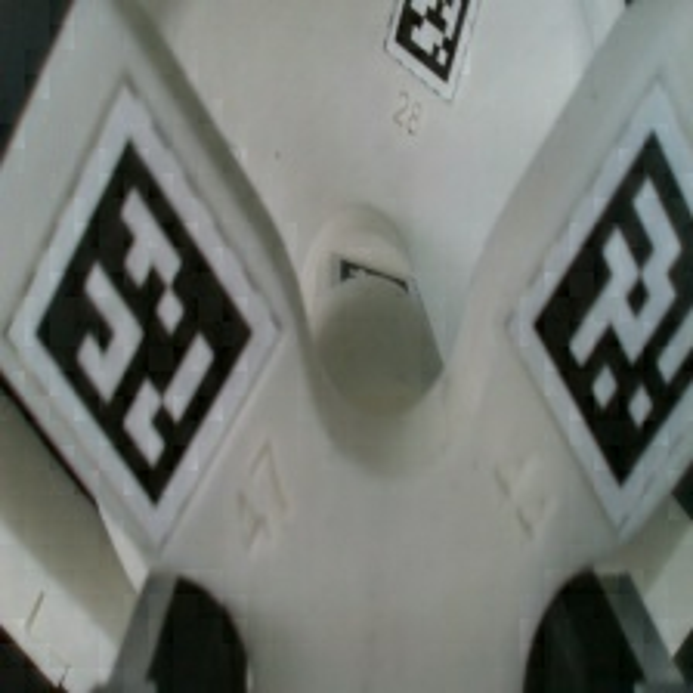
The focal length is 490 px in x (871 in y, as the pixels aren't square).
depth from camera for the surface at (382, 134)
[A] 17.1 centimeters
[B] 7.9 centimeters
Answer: [A] 17.1 centimeters
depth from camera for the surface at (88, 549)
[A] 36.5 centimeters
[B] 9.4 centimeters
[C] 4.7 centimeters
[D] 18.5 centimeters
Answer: [D] 18.5 centimeters
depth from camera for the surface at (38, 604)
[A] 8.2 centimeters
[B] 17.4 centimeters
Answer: [B] 17.4 centimeters
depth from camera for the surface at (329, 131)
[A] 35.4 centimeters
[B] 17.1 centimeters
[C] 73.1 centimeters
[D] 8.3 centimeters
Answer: [B] 17.1 centimeters
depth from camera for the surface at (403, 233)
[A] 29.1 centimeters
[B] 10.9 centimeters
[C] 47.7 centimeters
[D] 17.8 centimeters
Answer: [D] 17.8 centimeters
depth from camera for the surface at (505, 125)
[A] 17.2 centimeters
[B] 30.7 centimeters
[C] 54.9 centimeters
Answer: [A] 17.2 centimeters
